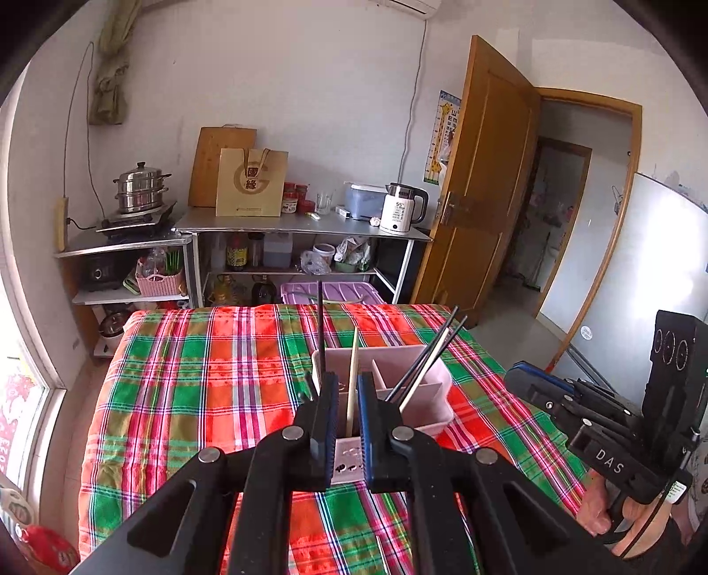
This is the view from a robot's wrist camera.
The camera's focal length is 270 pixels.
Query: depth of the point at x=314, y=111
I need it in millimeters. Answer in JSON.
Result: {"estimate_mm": 1190}
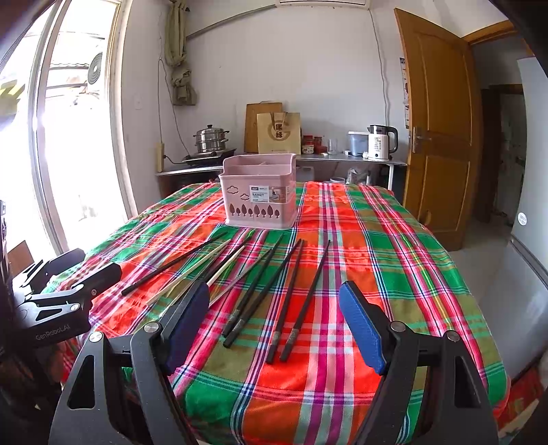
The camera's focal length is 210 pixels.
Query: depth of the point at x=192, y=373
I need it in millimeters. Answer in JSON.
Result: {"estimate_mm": 155}
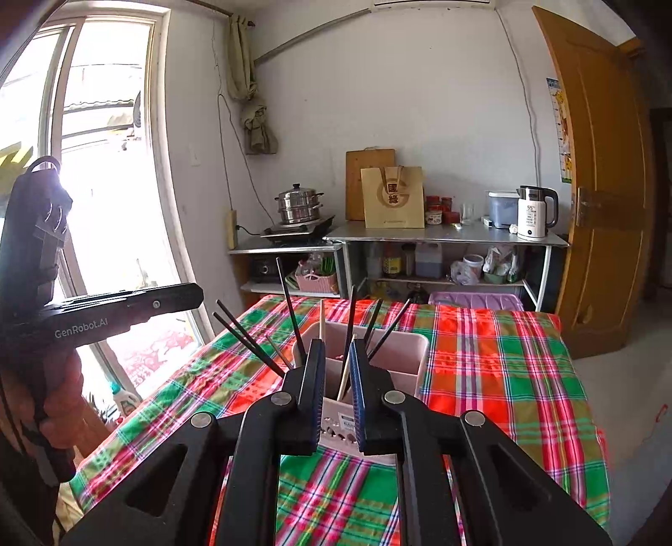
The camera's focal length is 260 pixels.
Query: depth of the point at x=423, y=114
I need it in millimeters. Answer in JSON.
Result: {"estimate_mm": 1267}
